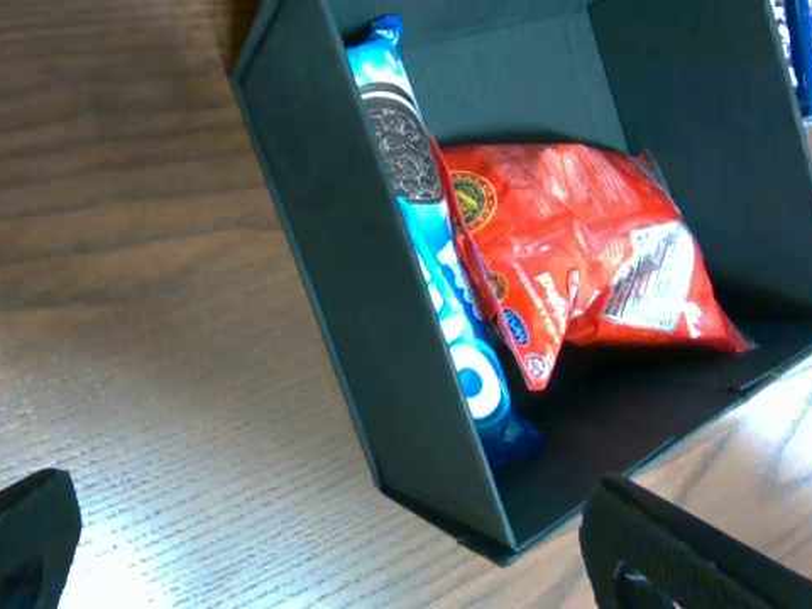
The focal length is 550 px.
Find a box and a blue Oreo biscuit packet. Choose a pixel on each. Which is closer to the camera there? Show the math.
Box: at (628, 75), depth ≈ 27.8 cm
Blue Oreo biscuit packet: at (508, 433), depth ≈ 20.8 cm
Depths: 20.8 < 27.8
Closer to the camera: blue Oreo biscuit packet
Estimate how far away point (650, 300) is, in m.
0.230
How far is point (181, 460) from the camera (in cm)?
20.4
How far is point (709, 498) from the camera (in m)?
0.306
